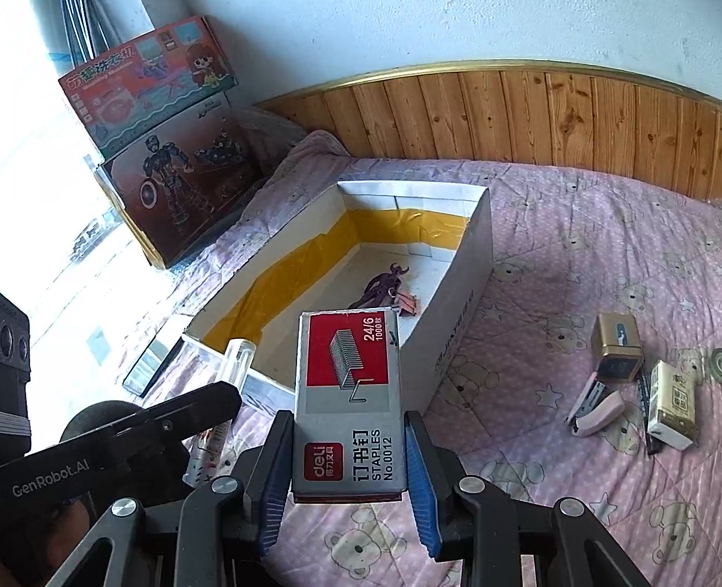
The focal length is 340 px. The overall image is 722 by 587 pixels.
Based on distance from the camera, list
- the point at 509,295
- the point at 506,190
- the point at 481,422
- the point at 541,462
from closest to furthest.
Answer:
the point at 541,462 → the point at 481,422 → the point at 509,295 → the point at 506,190

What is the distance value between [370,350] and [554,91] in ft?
2.227

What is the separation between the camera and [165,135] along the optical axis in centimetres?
71.2

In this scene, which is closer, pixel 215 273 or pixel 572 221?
pixel 572 221

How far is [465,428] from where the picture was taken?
293mm

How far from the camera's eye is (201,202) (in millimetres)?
851

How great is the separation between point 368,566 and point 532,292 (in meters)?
0.353

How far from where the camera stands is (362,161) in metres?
0.866

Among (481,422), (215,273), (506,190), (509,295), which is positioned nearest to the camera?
(481,422)

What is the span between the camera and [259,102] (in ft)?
3.004

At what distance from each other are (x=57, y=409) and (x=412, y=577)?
0.818 metres

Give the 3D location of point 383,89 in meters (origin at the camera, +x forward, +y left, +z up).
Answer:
(0.710, -0.058, 0.484)

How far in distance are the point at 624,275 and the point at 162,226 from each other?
0.946 metres

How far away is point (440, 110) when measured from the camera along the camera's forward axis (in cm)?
67.8

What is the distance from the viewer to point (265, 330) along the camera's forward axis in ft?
1.386

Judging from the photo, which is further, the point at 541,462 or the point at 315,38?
the point at 315,38

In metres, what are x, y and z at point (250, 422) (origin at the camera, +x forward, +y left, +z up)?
(0.363, 0.127, -0.147)

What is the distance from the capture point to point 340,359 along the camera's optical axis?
0.121 m

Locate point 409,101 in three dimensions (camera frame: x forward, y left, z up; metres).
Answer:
(0.701, -0.114, 0.445)

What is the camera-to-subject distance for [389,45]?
620mm

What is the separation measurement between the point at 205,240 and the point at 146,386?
455 mm

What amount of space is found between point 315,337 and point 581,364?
308mm

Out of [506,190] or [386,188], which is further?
[506,190]
